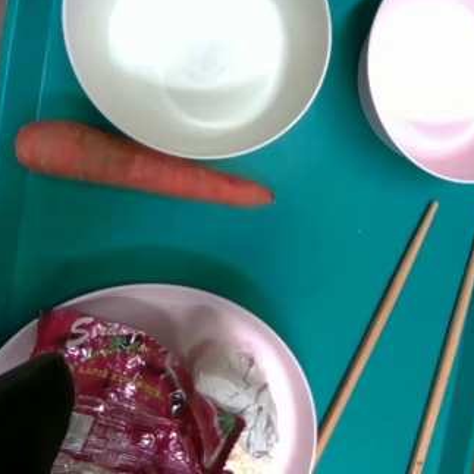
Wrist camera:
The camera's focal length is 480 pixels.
<question>How far should the fingers shift up or down, in the wrist frame, to be in line with the bowl seen at x=200, y=24? Tell me briefly.</question>
<answer>Go 50 mm up.</answer>
<question>Estimate the left/right move needed to align the gripper with the plate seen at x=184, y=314. Tell me briefly.</question>
<answer>My estimate is 63 mm left.</answer>
<question>Do you need to move left to be aligned with the red wrapper? Yes or no?</question>
<answer>yes</answer>
<question>How far ahead along the tool axis is the plate from the TCP? Tell me briefly.</question>
<answer>136 mm in the pointing direction.</answer>
<question>Looking at this frame, should the TCP go left to align with the bowl seen at x=200, y=24? Yes or no?</question>
<answer>yes</answer>
